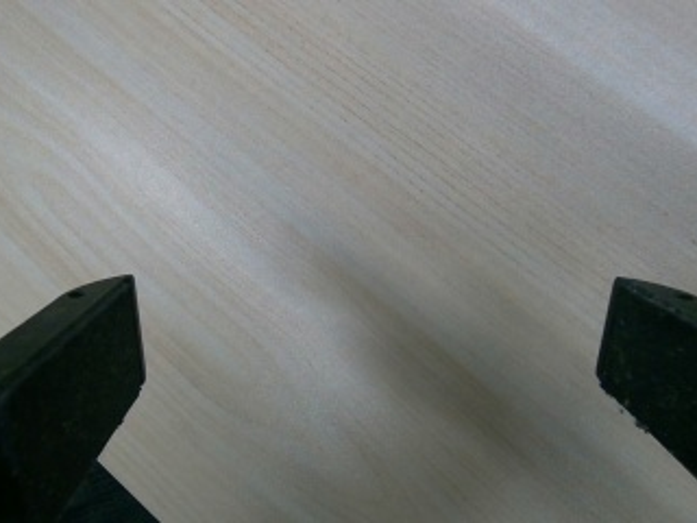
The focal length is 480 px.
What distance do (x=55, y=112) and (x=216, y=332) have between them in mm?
93

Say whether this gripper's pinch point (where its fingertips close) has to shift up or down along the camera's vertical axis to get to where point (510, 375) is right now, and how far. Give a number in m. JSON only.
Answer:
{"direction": "down", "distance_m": 0.026}

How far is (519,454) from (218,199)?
0.116 metres

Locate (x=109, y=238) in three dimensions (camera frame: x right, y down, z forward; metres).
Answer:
(-0.080, -0.008, 0.154)

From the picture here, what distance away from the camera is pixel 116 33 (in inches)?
5.88

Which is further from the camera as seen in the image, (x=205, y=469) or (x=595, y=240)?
(x=205, y=469)

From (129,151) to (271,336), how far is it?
0.076 m

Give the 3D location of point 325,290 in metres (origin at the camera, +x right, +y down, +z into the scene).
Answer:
(-0.007, 0.009, 0.143)

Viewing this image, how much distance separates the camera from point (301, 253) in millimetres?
143

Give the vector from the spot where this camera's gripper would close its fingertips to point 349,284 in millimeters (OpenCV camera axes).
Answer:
(-4, 0, 29)

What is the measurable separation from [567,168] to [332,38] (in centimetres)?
7.5

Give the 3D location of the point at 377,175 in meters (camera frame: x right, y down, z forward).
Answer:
(0.008, -0.025, 0.138)

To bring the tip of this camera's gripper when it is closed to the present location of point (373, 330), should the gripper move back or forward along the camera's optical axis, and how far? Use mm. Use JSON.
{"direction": "forward", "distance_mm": 28}

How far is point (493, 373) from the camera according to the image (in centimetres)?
13.6

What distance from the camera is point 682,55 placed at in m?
0.122

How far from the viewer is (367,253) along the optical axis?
140 millimetres

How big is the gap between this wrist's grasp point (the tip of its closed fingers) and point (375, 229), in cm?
3.1

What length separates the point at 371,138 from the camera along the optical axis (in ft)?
0.450

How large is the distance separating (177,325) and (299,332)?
4.1 cm

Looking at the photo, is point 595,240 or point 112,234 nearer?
point 595,240

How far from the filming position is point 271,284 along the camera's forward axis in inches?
5.73

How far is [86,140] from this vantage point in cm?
15.4

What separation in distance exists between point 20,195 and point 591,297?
18.5 cm

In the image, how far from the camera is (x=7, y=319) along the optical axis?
6.43 inches
